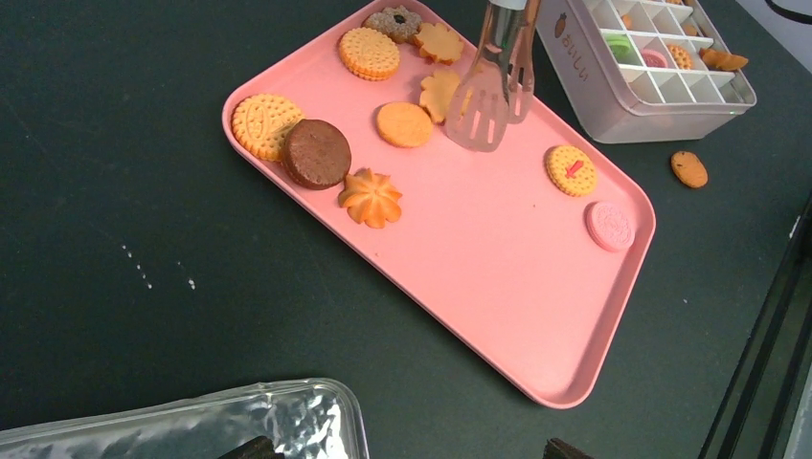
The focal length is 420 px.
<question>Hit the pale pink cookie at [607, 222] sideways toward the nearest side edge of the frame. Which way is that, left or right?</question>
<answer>right</answer>
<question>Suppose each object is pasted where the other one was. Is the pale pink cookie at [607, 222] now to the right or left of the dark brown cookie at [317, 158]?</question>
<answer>left</answer>
